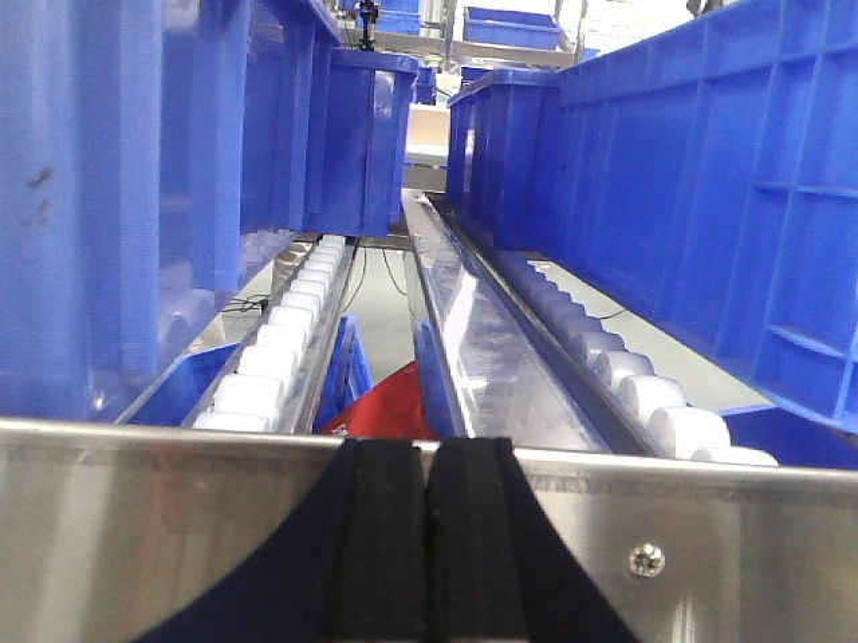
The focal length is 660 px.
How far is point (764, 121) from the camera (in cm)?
27.2
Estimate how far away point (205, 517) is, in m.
0.160
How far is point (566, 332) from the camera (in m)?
0.456
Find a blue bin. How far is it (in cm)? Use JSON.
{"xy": [370, 81], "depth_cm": 63.5}
